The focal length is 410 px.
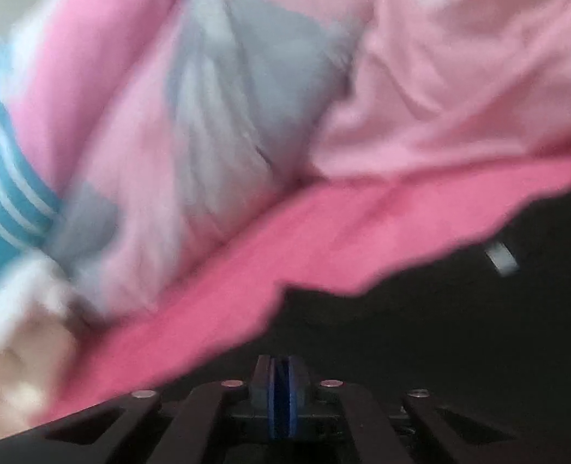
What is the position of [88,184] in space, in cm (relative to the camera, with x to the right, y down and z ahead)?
(-16.7, -4.3, 31.7)

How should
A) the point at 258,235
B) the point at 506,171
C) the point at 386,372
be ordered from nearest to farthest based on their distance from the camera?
1. the point at 386,372
2. the point at 506,171
3. the point at 258,235

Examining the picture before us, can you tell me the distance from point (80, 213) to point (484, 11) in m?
0.332

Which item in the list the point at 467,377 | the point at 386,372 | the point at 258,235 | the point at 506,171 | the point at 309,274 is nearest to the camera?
the point at 467,377

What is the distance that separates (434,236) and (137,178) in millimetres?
210

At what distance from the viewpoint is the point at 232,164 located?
0.268 metres

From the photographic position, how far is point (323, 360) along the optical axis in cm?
17.1

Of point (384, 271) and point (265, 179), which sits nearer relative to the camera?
point (384, 271)

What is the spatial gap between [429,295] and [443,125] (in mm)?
101

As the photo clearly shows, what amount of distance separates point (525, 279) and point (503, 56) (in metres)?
0.114

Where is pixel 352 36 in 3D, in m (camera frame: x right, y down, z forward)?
(0.042, -0.126, 0.240)

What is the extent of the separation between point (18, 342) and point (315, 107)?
299 millimetres

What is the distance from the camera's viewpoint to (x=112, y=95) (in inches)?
12.72

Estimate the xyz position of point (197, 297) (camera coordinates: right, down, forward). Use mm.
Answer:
(-59, 44, 268)

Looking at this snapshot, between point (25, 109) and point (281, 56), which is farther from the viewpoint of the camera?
point (25, 109)

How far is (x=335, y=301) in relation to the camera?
0.631 feet

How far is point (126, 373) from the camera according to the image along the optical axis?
0.262m

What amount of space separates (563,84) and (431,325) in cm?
13.0

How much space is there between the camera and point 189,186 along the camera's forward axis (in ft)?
0.876

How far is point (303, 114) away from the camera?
0.261 metres

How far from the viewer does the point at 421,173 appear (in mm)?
223

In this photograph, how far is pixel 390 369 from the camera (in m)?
0.149

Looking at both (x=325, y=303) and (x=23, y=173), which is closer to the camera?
(x=325, y=303)
